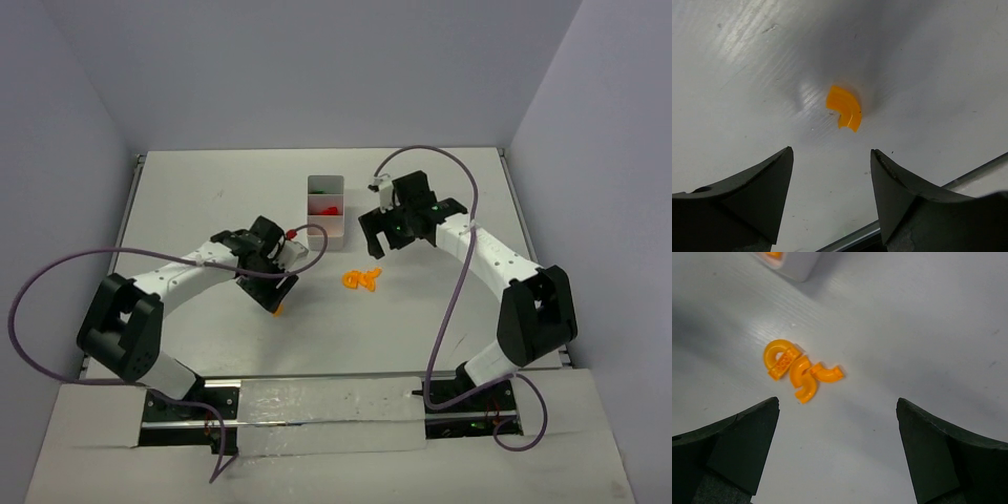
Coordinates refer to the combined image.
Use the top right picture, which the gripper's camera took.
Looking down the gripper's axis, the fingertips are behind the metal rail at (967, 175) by 2.5 cm.
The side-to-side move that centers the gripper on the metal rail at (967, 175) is 15.1 cm to the right.
